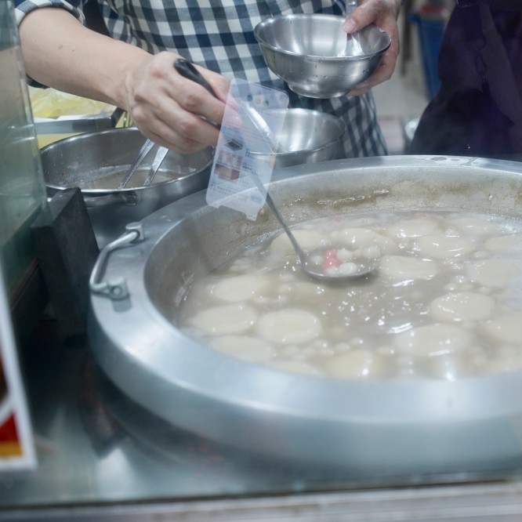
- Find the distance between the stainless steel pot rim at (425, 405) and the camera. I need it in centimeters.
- The depth is 86.0 cm.
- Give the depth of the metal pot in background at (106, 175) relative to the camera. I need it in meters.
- Around 1.379 m.
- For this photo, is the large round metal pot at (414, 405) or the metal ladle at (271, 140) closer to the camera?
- Looks like the large round metal pot.
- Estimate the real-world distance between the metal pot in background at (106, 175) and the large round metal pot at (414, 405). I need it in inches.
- I'd say 27.0 in.
